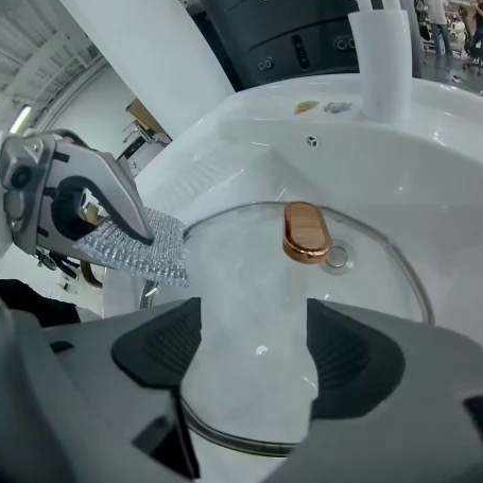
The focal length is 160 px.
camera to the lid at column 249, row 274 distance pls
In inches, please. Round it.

Seen from the camera, the lid at column 249, row 274 lies at a depth of 10 inches.

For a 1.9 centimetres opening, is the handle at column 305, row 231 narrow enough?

No

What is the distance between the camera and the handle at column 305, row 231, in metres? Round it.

The estimated depth of the handle at column 305, row 231 from the camera is 0.12 metres.

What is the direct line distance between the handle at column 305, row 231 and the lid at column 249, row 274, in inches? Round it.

Straight-line distance, the handle at column 305, row 231 to the lid at column 249, row 274: 7 inches.

